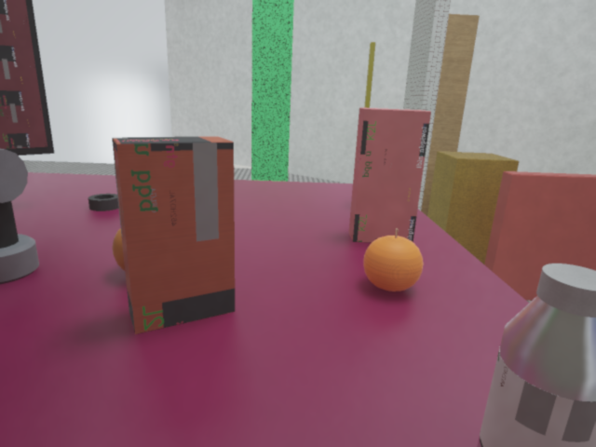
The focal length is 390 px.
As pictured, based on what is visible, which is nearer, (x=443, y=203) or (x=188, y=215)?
(x=188, y=215)

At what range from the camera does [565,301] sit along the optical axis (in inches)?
7.02

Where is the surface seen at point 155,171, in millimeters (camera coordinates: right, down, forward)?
(-110, -40, 304)

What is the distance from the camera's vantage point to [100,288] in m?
0.410

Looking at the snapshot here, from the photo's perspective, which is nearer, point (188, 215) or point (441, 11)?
point (188, 215)

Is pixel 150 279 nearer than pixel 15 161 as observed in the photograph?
Yes

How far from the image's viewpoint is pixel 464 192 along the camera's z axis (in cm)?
208.4

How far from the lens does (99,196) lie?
69.4 cm

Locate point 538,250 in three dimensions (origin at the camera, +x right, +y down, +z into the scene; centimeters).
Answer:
(110.3, 12.6, 180.7)

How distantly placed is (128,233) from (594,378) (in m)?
0.301

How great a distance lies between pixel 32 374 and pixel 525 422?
31.5 centimetres

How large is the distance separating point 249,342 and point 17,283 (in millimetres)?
268

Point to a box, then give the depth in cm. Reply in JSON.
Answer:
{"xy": [387, 172], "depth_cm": 54.4}

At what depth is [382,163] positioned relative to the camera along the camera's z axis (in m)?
0.539

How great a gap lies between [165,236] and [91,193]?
551 mm

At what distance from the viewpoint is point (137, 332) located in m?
0.335

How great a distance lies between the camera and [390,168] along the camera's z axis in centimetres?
54.2

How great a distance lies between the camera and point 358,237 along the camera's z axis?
1.877 feet
